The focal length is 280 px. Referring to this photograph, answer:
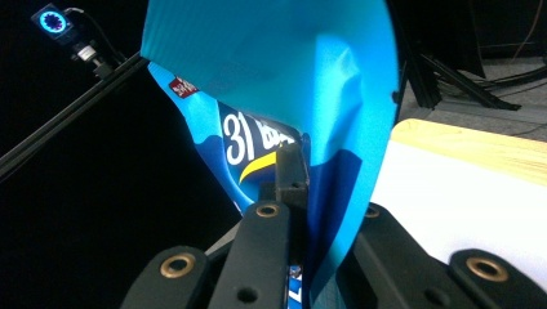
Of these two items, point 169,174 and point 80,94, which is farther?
point 169,174

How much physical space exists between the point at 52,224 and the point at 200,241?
51.8 cm

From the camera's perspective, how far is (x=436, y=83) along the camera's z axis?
1.330 meters

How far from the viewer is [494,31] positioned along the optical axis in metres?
1.216

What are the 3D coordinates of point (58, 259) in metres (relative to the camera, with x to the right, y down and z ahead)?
(-0.735, 0.362, 0.954)

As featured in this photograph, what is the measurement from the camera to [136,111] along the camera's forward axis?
37.10 inches

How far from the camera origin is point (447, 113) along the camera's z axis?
132.3cm

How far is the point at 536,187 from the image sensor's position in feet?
1.011

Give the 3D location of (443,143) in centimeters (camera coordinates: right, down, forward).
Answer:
(27.2, -1.7, 44.7)

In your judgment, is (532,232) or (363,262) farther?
(532,232)

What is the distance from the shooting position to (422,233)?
1.122 feet

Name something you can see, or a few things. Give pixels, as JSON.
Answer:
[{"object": "blue snack bag", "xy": [284, 97]}]

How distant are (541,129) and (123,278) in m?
1.650

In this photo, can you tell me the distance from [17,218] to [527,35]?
6.553ft

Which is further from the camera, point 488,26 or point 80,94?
point 488,26

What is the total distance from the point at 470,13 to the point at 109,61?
46.63 inches

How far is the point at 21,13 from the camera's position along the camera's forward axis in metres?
0.764

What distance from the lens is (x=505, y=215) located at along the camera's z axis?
0.305m
